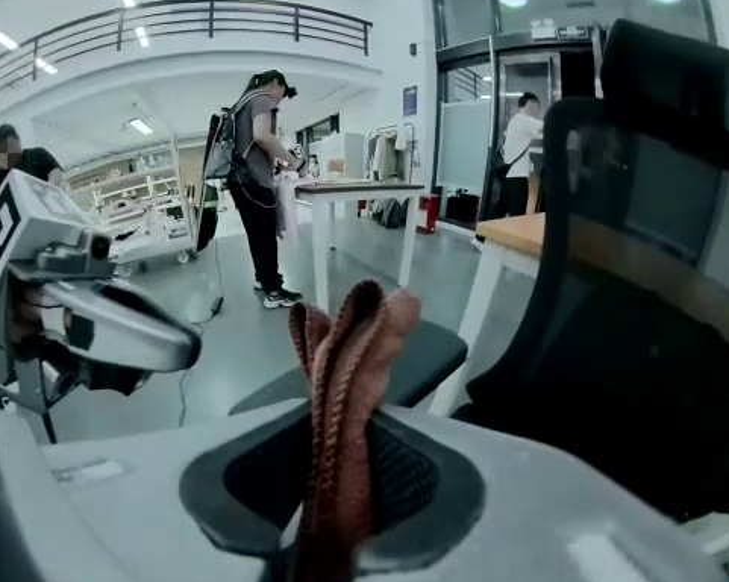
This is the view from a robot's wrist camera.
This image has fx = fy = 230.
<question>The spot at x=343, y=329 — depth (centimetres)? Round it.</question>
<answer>10 cm</answer>
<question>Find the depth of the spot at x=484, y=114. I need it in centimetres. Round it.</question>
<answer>239 cm</answer>
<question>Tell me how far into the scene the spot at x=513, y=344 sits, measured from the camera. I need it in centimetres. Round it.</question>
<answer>32 cm</answer>
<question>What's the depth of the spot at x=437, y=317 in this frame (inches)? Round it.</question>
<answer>56 in</answer>
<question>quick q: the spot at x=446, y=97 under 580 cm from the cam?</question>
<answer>Yes</answer>
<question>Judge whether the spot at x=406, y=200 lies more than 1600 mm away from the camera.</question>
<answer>Yes</answer>
